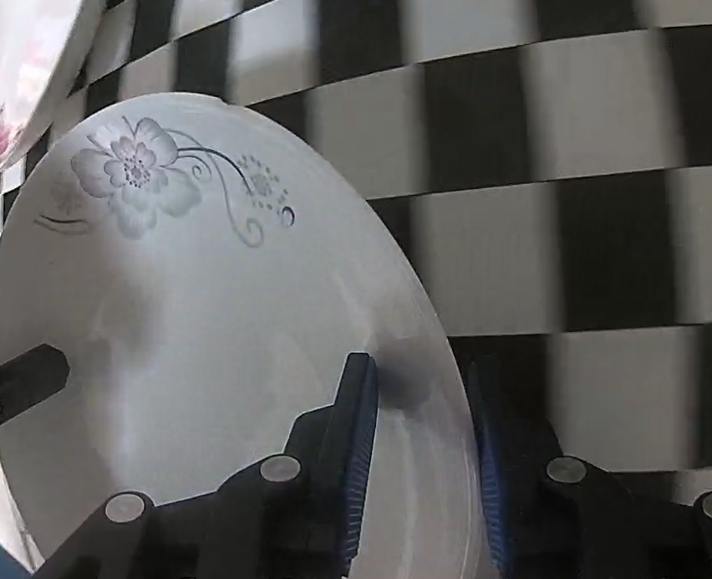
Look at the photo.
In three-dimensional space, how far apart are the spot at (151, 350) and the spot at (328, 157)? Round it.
9 cm

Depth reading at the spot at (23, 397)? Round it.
16 cm

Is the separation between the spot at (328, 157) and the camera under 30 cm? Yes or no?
yes

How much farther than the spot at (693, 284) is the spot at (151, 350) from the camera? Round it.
6 cm

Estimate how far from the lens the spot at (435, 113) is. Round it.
14 cm

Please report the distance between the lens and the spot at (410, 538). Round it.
12 cm

